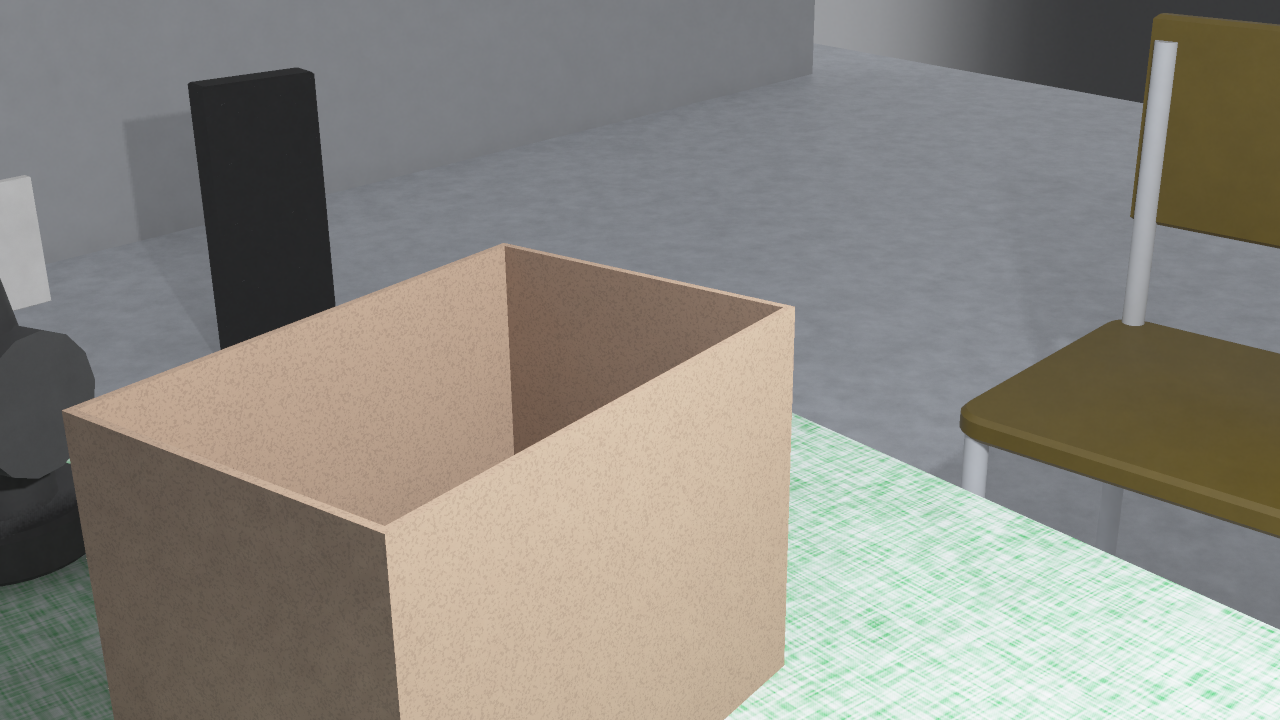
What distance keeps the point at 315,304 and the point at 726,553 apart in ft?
7.841

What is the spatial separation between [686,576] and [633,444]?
9.9cm

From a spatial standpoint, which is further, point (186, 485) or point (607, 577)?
point (607, 577)

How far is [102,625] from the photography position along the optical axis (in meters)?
0.696

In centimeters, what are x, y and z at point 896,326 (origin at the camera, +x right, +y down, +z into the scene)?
(55.6, -7.3, 320.9)

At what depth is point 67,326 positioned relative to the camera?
10.700 feet

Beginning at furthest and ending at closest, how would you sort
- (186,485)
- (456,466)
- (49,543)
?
(49,543) > (456,466) > (186,485)

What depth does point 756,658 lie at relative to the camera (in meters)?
0.823

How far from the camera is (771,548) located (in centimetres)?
81.0

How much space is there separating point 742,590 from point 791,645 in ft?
0.327

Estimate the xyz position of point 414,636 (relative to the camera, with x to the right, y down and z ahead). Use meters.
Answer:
(-0.087, 0.107, 0.575)

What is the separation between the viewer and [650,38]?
200.66 inches

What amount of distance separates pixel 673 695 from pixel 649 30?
452.0 centimetres

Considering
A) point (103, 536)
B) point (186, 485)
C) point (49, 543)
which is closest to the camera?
point (186, 485)

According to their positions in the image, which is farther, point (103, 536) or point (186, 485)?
point (103, 536)

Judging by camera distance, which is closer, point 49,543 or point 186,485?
point 186,485

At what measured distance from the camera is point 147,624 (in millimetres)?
671

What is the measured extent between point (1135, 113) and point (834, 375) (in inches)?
105.91

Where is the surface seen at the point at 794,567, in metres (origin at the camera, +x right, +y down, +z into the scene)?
(0.100, 0.134, 0.959)

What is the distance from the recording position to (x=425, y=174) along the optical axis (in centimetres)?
445.1

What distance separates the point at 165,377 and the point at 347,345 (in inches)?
4.56

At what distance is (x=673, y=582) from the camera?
0.730 metres

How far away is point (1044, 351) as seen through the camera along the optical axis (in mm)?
3064
